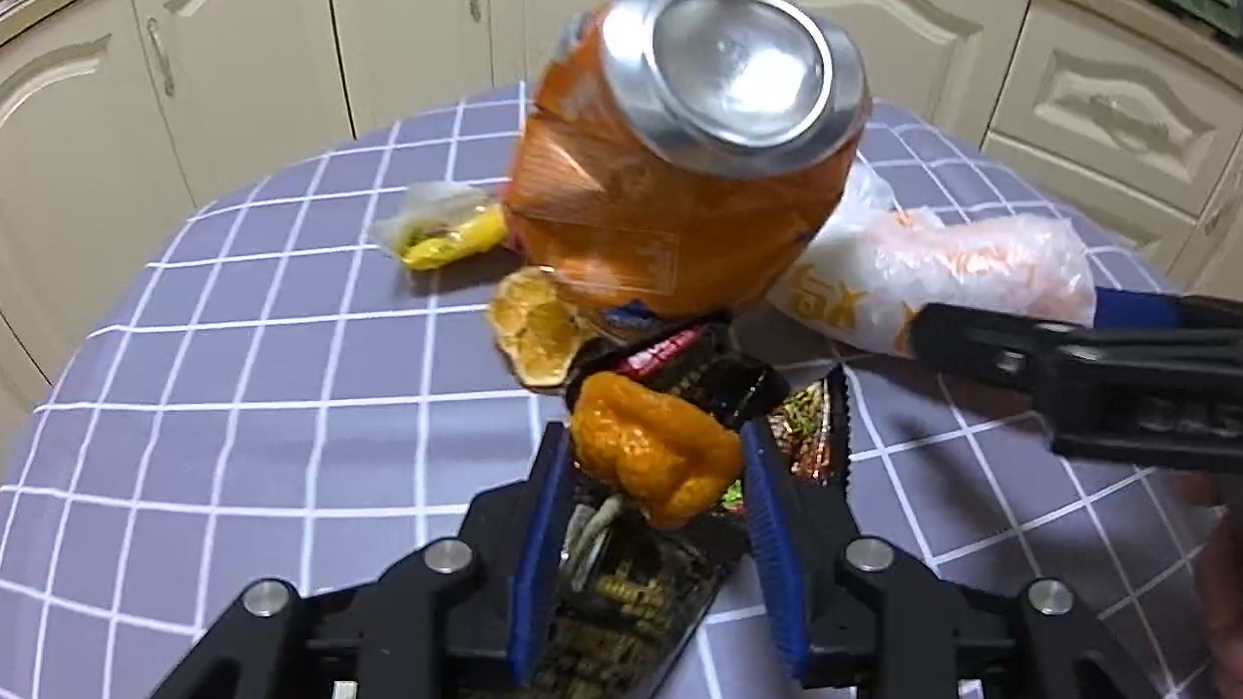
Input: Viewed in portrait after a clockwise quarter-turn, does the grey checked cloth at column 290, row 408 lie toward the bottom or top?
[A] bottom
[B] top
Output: [B]
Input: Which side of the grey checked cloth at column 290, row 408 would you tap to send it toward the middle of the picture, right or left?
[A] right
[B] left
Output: [B]
